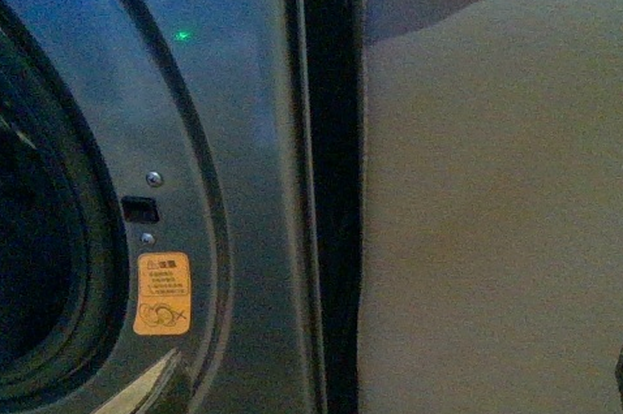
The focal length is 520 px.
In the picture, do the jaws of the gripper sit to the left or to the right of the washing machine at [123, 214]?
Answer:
right
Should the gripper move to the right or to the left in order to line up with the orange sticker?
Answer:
left
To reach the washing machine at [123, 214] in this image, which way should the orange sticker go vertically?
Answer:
up
